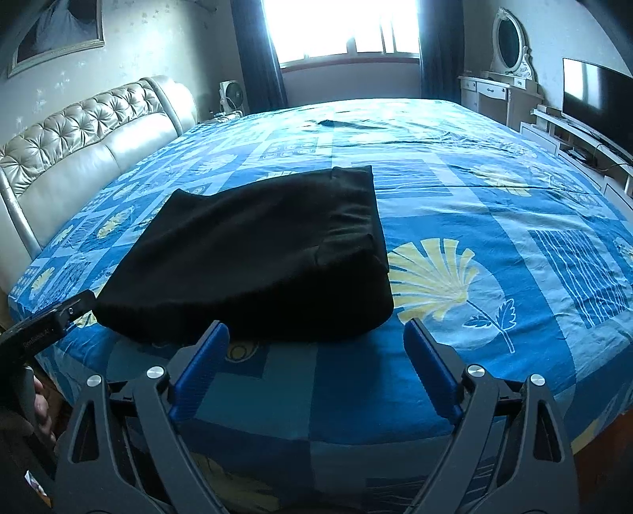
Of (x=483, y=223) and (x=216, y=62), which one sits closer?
(x=483, y=223)

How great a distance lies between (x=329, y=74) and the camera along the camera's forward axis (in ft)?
8.610

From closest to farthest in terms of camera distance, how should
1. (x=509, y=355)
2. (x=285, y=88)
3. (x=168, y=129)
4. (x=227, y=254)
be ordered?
1. (x=509, y=355)
2. (x=227, y=254)
3. (x=168, y=129)
4. (x=285, y=88)

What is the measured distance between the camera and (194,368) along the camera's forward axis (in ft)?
0.248

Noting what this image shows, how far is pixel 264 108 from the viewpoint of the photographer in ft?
9.399

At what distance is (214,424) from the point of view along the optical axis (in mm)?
131

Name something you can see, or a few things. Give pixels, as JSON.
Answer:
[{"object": "window", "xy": [340, 28]}, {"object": "TV", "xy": [594, 99]}]

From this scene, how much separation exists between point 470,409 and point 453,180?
0.392 metres

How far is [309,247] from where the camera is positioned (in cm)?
18.7

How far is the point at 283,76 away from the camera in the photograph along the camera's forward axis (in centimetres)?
269.5

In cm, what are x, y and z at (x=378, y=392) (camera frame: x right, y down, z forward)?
(4.0, 9.3, 14.0)

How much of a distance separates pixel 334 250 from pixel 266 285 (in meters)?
0.054

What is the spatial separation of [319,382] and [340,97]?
346.3cm

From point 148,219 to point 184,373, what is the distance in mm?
502

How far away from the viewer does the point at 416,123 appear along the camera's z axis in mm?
669

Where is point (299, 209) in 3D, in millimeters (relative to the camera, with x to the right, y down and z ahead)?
(-18, -42, 227)

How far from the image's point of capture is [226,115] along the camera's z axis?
6.480 ft

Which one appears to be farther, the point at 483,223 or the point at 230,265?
the point at 483,223
